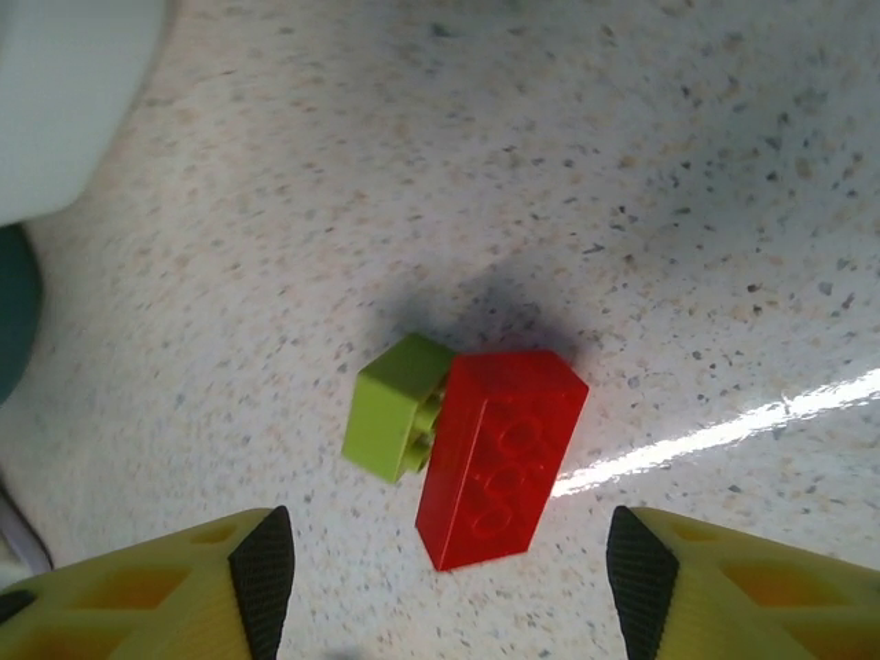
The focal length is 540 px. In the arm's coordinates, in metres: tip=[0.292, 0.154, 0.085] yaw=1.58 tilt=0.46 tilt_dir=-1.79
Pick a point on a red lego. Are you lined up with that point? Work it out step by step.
Red lego: pixel (498, 458)
Where the gripper would land: (535, 410)
Error right in the picture: about -0.009 m
Error up in the picture: about -0.016 m
Picture right, in the arm's axes = (cos(yaw), sin(yaw)) = (cos(1.58), sin(1.58)) = (-0.009, 1.000)
Picture up, in the arm's axes = (-sin(yaw), cos(yaw)) = (-1.000, -0.009)
Move = error right * picture right + error up * picture up = -0.009 * (-0.009, 1.000) + (-0.016) * (-1.000, -0.009) = (0.016, -0.009) m
Target = tip + move = (0.292, 0.154) + (0.016, -0.009) = (0.308, 0.145) m
Distance to move = sqrt(0.016^2 + (-0.009)^2) = 0.018 m
Lined up (within 0.02 m)? 0.018 < 0.02, so yes
